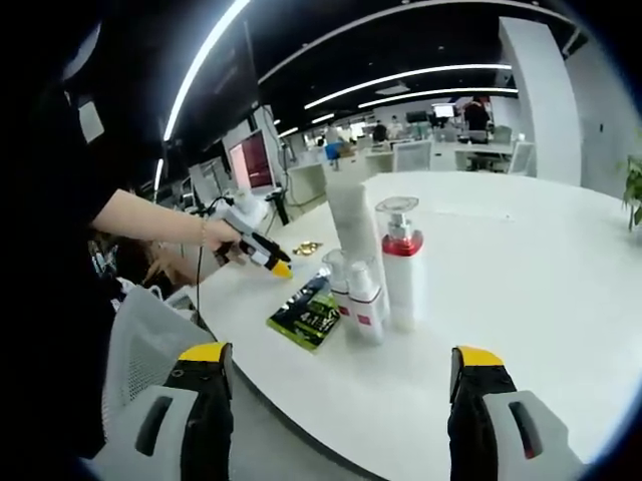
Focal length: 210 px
### At what distance from the camera does the surface at <237, 218> appear? Tell me briefly.
Approximately 36.8 cm.

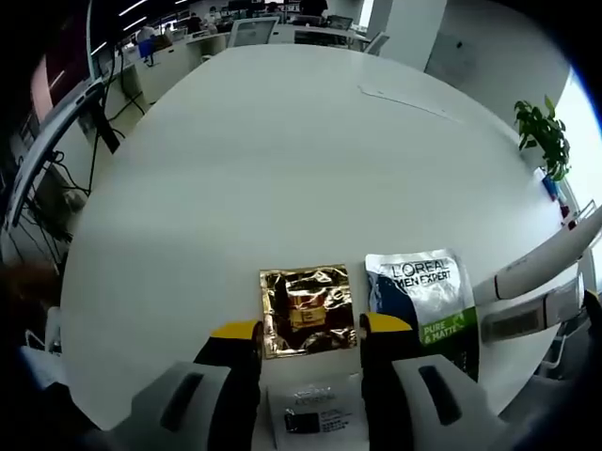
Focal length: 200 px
### At what distance from the camera does the surface at <444, 199> appear? Tell me briefly.
Approximately 19.5 cm.

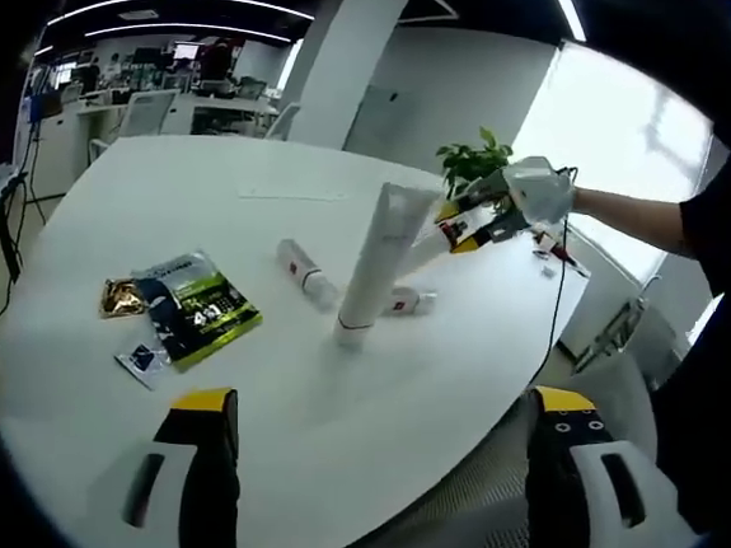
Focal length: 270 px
### At what distance from the camera does the green packet @ <202, 307> appear? Tell me briefly.
Approximately 26.5 cm.

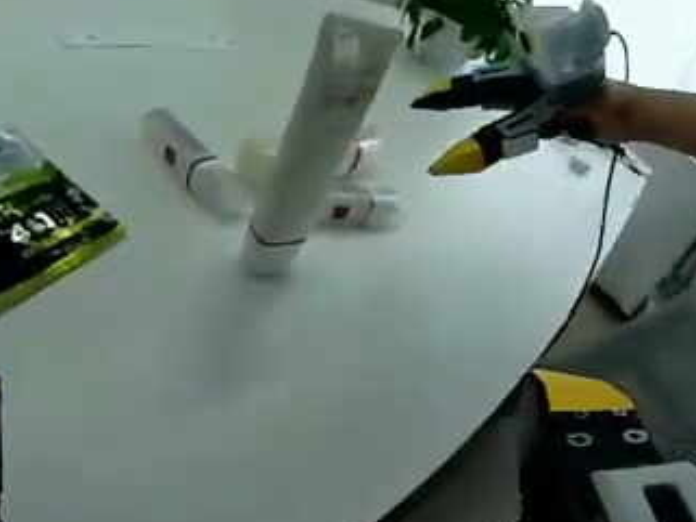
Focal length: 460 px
### At what distance from the camera does the white table @ <105, 393> appear? Tell me briefly.
Approximately 21.3 cm.

